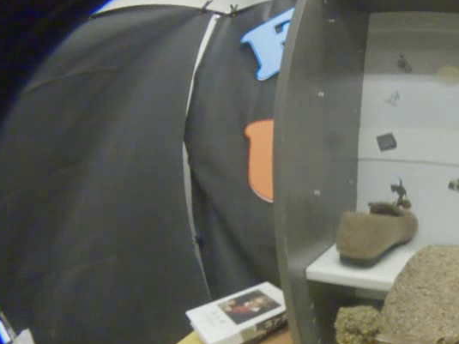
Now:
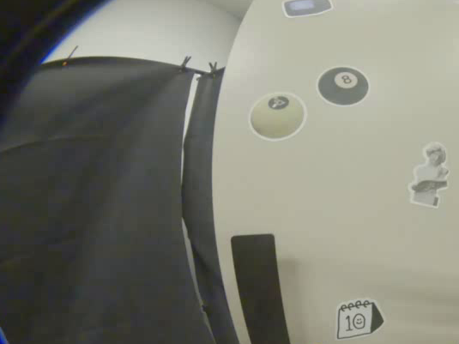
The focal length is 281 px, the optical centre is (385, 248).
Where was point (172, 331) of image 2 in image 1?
[160, 264]
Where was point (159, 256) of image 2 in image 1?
[154, 183]
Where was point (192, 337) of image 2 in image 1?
[180, 271]
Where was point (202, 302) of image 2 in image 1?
[194, 233]
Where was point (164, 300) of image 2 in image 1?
[154, 230]
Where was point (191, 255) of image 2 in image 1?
[189, 183]
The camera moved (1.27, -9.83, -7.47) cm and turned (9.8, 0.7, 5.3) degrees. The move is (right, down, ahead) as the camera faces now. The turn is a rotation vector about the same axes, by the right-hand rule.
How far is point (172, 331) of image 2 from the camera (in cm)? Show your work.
In image 1: (160, 264)
Lens distortion: too large to triangulate
Depth ≈ 80.5 cm
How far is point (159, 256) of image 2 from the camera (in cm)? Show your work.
In image 1: (154, 183)
Lens distortion: too large to triangulate
Depth ≈ 80.1 cm
